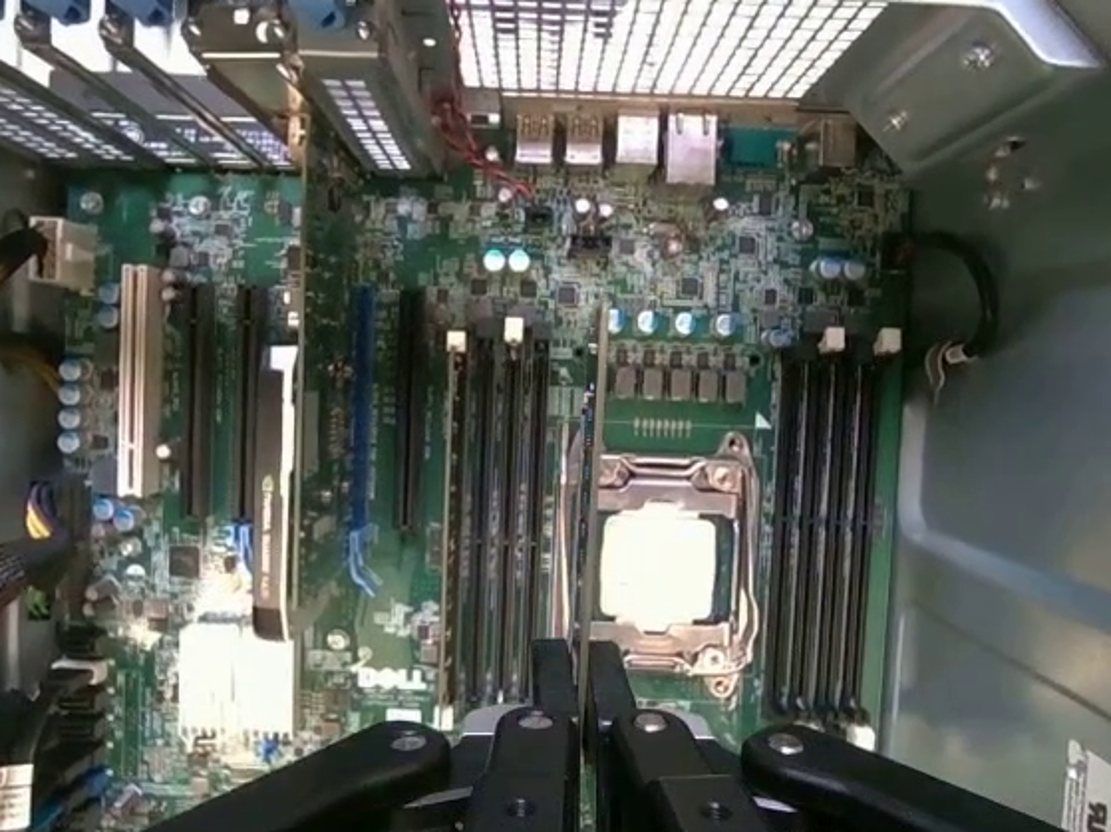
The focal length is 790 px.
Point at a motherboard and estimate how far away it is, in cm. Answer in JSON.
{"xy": [400, 429], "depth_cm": 29.2}
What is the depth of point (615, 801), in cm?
10.6
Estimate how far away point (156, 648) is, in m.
0.305
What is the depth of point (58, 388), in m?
0.298
